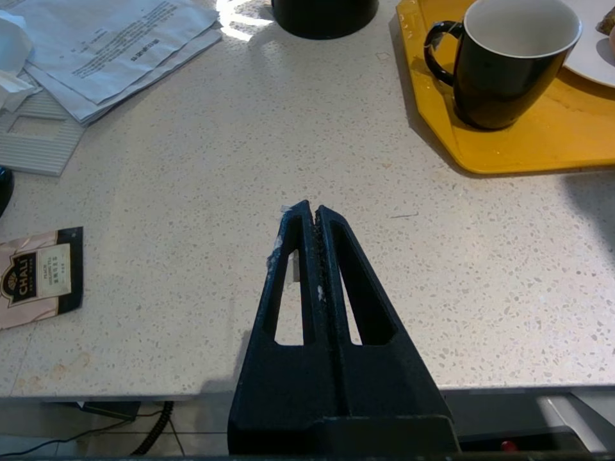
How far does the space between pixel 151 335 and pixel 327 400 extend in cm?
31.3

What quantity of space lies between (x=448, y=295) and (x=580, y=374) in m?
0.107

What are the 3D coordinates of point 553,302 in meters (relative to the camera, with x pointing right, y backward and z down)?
(0.199, -0.349, 0.059)

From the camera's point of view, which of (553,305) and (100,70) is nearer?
(553,305)

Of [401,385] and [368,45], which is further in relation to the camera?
[368,45]

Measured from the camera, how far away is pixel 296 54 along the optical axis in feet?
1.675

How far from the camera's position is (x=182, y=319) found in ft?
1.157

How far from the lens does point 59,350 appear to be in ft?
1.126

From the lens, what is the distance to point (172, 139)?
0.453 metres

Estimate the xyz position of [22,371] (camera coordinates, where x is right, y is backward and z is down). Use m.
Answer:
(-0.249, -0.336, 0.123)

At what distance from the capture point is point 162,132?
459 millimetres

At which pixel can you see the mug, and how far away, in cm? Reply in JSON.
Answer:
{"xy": [504, 61], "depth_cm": 34.7}

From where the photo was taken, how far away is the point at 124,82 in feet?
1.617

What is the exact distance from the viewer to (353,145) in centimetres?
43.6

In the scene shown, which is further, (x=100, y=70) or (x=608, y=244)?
(x=100, y=70)

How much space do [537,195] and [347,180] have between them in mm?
174

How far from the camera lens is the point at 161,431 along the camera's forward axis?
3.521ft

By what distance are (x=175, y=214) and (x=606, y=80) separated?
45.9cm
